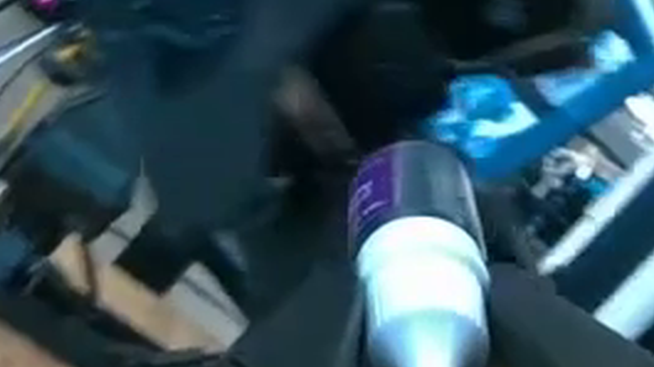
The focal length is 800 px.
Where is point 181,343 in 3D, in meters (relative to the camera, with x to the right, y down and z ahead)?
(-0.129, 0.142, 0.719)

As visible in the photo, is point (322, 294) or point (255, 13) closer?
point (322, 294)

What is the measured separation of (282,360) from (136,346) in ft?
1.957

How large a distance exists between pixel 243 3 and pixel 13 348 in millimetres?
487

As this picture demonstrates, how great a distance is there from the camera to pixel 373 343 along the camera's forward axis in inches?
3.76

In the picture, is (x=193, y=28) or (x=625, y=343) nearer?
(x=625, y=343)

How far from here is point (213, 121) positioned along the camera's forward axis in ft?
0.483

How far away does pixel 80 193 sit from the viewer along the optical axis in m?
0.581

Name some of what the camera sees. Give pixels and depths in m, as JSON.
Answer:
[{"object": "small white bottle", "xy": [418, 277], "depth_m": 0.098}]

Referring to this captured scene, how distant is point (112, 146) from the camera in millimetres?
591

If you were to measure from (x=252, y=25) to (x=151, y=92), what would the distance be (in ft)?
0.080

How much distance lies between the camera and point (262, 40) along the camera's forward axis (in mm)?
160

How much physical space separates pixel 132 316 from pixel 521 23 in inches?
22.25

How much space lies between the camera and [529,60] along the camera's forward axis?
0.675ft

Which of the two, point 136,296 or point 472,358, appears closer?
point 472,358

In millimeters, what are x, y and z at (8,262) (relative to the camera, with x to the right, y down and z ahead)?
(-233, 57, 592)

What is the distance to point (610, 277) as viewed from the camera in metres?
0.608

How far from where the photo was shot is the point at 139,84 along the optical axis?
0.526 ft
